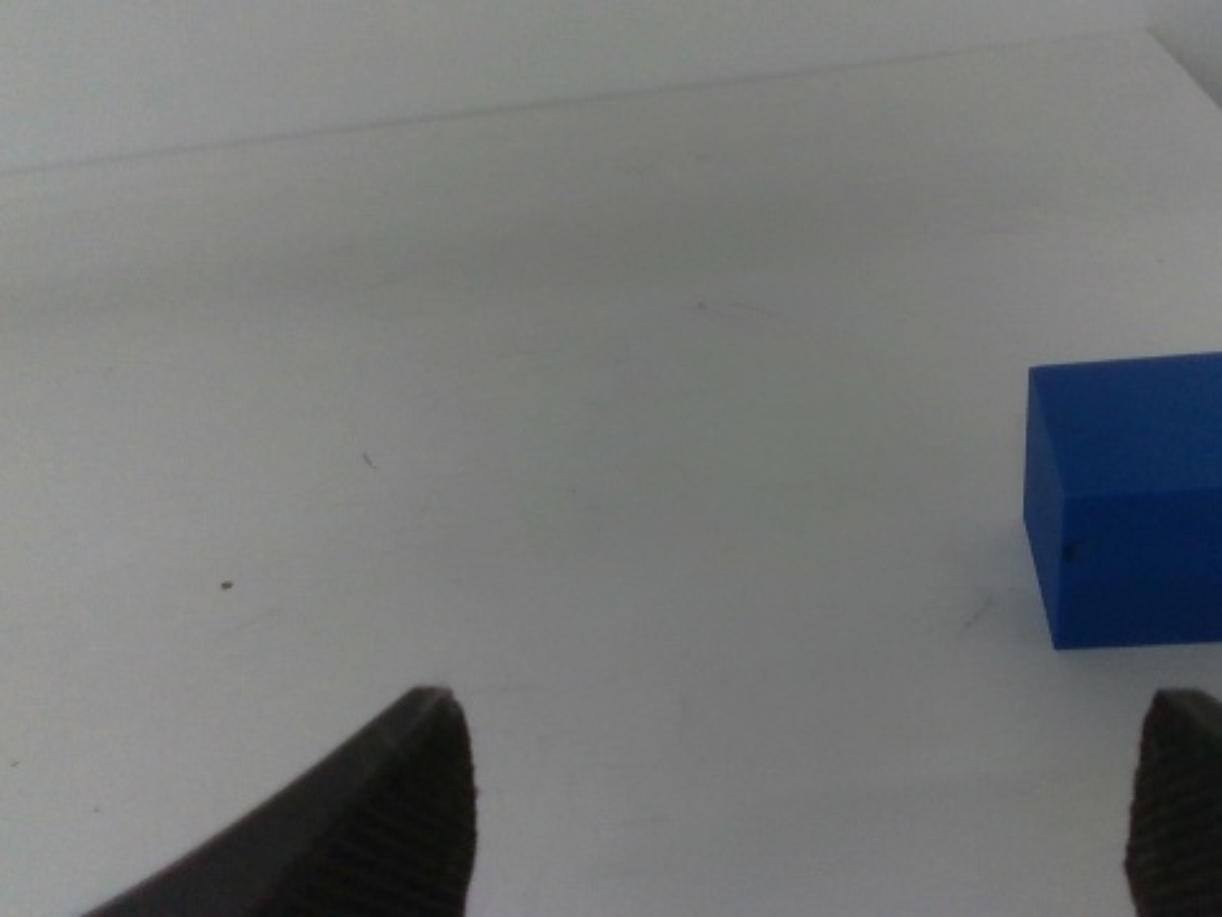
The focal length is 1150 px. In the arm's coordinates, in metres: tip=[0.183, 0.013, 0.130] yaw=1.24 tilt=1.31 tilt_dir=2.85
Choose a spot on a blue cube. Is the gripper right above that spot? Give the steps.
Blue cube: at (1159, 497)
Where the gripper would land: below the picture
Gap right in the picture ≈ 0.077 m
Gap up in the picture ≈ 0.125 m
Picture right, in the arm's axes = (cos(yaw), sin(yaw)) = (cos(1.24), sin(1.24)) = (0.325, 0.946)
Picture up, in the arm's axes = (-sin(yaw), cos(yaw)) = (-0.946, 0.325)
Move = gap right · picture right + gap up · picture up = 0.077 · (0.325, 0.946) + 0.125 · (-0.946, 0.325) = (-0.093, 0.113) m
Goal = tip + move = (0.183, 0.013) + (-0.093, 0.113) = (0.090, 0.126) m
Length of the move = √((-0.093)² + 0.113²) = 0.146 m
Lined up (within 0.02 m)? 0.146 ≥ 0.02, so no
